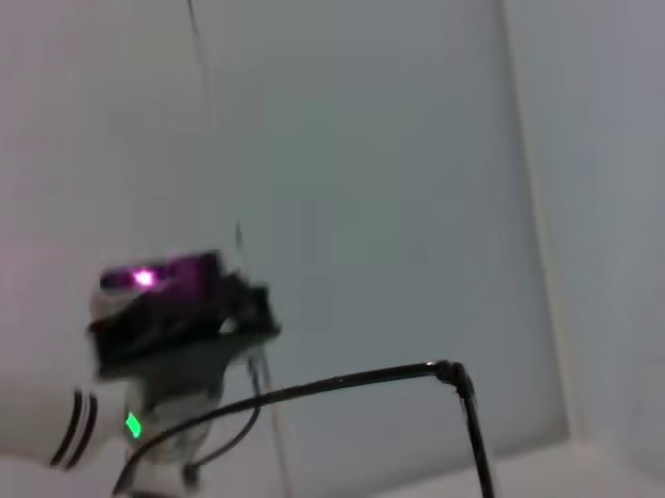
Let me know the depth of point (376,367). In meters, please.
It's roughly 0.839 meters from the lens.
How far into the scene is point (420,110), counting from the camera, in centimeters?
I'd estimate 83.1 centimeters.
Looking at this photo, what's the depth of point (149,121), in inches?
29.9 inches.
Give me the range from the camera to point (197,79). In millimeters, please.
767 millimeters.
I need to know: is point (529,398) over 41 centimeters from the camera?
yes
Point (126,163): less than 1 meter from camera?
yes
